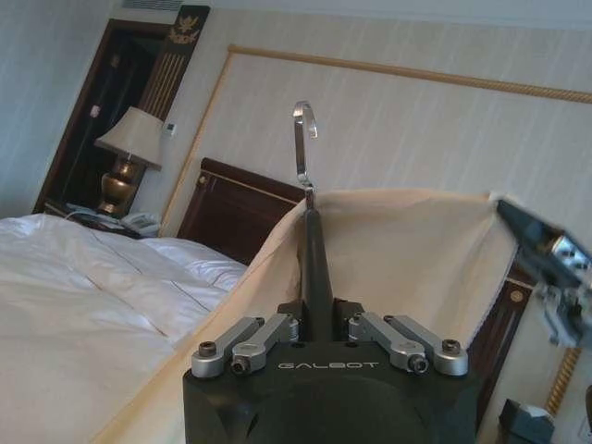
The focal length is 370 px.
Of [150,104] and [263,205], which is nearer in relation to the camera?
[263,205]

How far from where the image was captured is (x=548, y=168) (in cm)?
158.9

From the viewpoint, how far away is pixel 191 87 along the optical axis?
261.5 centimetres

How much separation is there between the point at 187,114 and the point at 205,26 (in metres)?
0.69

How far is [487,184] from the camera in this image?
169.0cm

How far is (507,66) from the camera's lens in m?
1.74

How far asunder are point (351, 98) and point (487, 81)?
0.69 metres

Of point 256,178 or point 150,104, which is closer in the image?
point 256,178

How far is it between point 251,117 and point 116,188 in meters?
1.00

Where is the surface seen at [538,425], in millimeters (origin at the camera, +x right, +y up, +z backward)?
(826, -683, -1241)

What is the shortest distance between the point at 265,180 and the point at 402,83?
0.92m

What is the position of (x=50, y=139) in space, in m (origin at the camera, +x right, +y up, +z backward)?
(-2.163, 0.767, -3.156)

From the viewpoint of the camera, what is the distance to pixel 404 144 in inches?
74.05

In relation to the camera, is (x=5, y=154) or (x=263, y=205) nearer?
(x=263, y=205)

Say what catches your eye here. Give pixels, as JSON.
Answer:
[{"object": "silver hook", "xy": [301, 141]}]

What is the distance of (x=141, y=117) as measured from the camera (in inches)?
92.56

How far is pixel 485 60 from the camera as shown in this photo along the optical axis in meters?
1.79

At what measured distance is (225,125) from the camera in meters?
2.41
